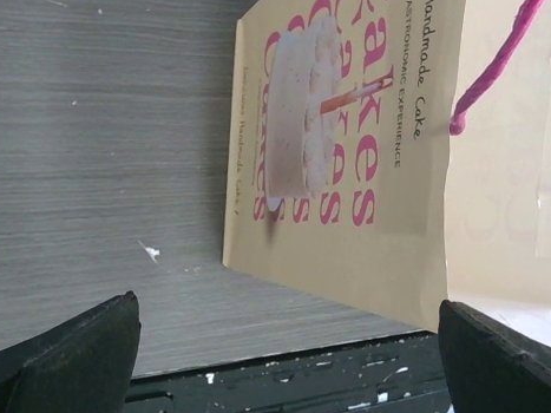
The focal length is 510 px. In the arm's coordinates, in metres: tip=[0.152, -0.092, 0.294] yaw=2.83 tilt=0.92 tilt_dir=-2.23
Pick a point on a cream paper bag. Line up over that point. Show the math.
Cream paper bag: pixel (391, 215)
Where the gripper would land: (148, 259)
Offset right in the picture ≈ 0.070 m
Offset up in the picture ≈ 0.029 m
Picture right, in the arm's axes = (cos(yaw), sin(yaw)) = (cos(2.83), sin(2.83)) = (-0.952, 0.307)
Picture up, in the arm's axes = (-sin(yaw), cos(yaw)) = (-0.307, -0.952)
Move = offset right × picture right + offset up × picture up = 0.070 × (-0.952, 0.307) + 0.029 × (-0.307, -0.952) = (-0.076, -0.006) m
Goal = tip + move = (0.152, -0.092) + (-0.076, -0.006) = (0.076, -0.098) m
Length of the move = √((-0.076)² + (-0.006)²) = 0.076 m
Already lined up (within 0.02 m)? 0.076 ≥ 0.02, so no
